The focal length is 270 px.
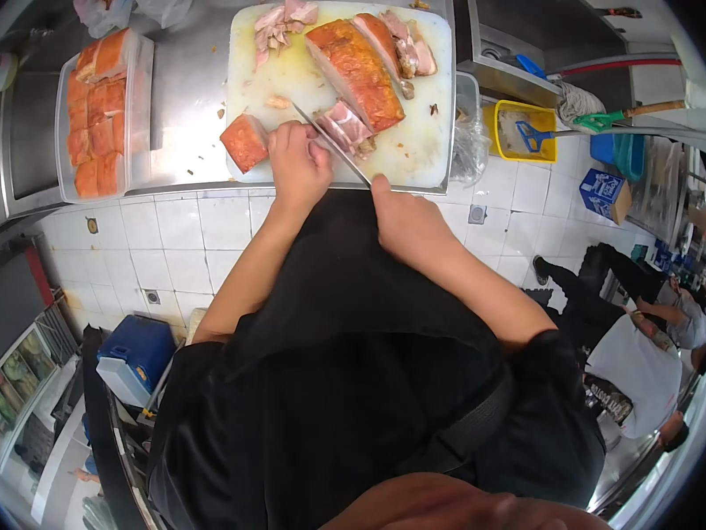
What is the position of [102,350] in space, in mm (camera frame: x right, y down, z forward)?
(-1537, 559, 1077)

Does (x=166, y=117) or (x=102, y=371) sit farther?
(x=102, y=371)

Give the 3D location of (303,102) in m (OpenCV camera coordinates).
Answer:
(-0.078, -0.269, 0.387)

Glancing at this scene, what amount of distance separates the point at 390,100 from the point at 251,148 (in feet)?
0.720

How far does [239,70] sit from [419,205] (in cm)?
36.6

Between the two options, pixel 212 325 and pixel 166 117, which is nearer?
pixel 212 325

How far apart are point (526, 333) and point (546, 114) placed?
130.7 cm

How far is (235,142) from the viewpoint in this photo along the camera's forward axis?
1.122 ft

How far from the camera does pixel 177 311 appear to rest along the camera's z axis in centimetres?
153.8

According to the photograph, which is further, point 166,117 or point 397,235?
point 166,117

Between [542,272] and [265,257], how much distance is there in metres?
1.971

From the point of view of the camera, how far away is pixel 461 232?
58.32 inches

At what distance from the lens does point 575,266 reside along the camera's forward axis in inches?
65.41

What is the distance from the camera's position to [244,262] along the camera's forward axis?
14.23 inches

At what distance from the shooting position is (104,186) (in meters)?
0.350

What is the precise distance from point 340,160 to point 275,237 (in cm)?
15.2

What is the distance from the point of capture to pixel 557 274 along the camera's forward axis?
1661 millimetres

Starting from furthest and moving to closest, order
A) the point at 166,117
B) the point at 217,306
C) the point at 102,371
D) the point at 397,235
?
the point at 102,371 > the point at 166,117 > the point at 217,306 > the point at 397,235

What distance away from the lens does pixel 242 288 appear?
350mm

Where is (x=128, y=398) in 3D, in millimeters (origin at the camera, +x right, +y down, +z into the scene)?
(-1267, 792, 1007)

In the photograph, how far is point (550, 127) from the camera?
94.0 centimetres

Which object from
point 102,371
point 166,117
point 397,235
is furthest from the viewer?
point 102,371

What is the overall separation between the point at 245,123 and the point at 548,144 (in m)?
1.338
